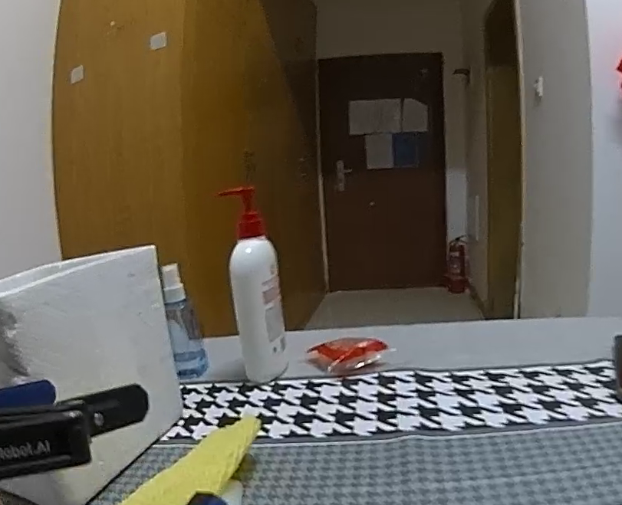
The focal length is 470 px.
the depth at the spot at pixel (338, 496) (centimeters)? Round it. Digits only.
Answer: 27
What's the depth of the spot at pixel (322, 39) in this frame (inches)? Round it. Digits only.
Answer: 151
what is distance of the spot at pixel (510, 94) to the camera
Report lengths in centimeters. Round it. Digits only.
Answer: 256
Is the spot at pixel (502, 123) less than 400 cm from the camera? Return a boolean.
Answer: True
